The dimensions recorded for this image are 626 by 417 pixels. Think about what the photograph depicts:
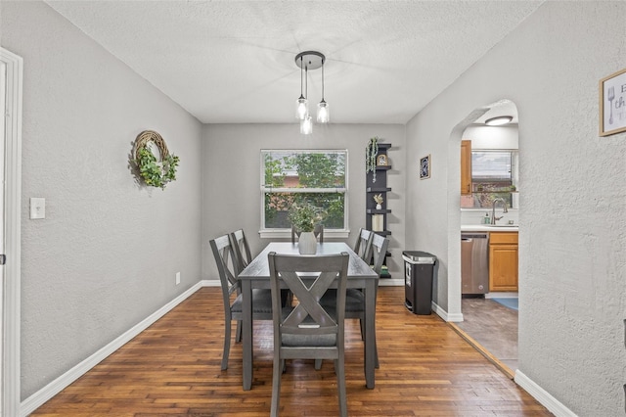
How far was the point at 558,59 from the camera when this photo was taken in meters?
1.84

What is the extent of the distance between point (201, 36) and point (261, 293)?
199 centimetres

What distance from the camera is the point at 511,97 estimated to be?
2.30 metres

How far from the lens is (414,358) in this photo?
2.54 meters

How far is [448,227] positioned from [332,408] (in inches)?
86.2

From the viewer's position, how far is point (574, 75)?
1729mm

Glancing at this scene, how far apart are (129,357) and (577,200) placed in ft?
10.7

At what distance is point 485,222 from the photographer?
466 cm

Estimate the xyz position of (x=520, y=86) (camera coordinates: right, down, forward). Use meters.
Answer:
(1.43, -0.84, 2.19)

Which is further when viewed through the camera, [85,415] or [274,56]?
[274,56]

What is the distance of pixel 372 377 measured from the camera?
2094 mm

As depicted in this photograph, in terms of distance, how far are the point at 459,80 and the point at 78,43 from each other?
126 inches

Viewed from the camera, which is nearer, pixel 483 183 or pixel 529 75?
pixel 529 75

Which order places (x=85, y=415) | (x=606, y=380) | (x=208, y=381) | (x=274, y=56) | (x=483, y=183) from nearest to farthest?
1. (x=606, y=380)
2. (x=85, y=415)
3. (x=208, y=381)
4. (x=274, y=56)
5. (x=483, y=183)

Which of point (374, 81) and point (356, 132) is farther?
point (356, 132)

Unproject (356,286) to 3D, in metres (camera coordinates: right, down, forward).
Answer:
(0.28, 0.50, 2.06)

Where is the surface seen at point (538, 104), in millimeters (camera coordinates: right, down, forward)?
(1420, -656, 2012)

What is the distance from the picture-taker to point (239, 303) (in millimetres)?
2369

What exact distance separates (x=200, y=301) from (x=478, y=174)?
4.31 m

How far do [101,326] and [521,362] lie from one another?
3.11m

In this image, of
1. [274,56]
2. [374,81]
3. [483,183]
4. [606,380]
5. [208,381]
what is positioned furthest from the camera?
[483,183]

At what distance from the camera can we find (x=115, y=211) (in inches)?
107

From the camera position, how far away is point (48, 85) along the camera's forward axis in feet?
6.60
